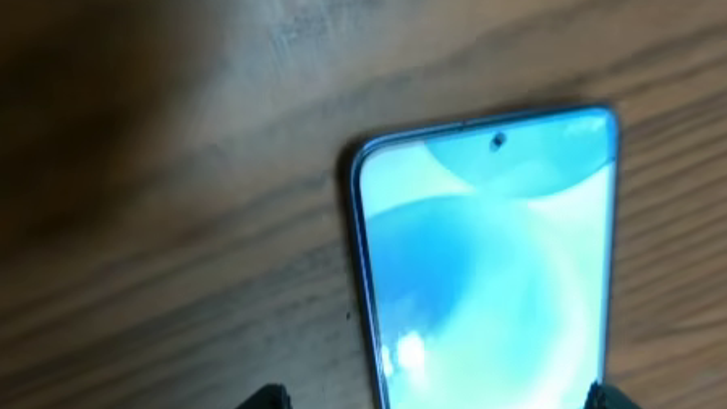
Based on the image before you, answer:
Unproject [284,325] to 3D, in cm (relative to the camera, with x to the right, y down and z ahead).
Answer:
(-1.9, 3.0, 13.3)

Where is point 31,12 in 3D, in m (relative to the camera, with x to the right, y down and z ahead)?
(-0.058, -0.034, 0.101)

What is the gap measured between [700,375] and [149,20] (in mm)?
223

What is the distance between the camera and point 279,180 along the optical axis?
12.2cm

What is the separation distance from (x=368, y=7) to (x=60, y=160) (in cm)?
6.9

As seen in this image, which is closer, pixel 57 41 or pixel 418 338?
pixel 57 41

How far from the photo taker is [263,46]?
11.3 cm

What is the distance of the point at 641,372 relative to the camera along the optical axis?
0.598 feet

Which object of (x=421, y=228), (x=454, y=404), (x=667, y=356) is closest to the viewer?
(x=421, y=228)

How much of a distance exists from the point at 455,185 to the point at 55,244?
86 millimetres

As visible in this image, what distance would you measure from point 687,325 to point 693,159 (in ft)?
0.218

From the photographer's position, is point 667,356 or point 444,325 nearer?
point 444,325

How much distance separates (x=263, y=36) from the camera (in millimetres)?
113

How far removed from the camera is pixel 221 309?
5.00 inches

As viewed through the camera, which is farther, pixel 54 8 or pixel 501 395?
pixel 501 395

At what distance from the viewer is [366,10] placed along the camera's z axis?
0.117 m

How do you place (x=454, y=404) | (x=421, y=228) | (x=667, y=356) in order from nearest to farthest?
(x=421, y=228) → (x=454, y=404) → (x=667, y=356)

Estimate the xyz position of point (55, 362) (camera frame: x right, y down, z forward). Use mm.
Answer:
(-66, 34, 119)

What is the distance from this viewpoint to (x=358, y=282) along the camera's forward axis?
0.441 feet

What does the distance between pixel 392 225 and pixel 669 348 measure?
13.2cm

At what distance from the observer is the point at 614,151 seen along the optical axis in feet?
0.487

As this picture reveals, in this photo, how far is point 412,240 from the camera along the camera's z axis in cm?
12.7

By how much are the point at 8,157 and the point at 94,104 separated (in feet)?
0.059
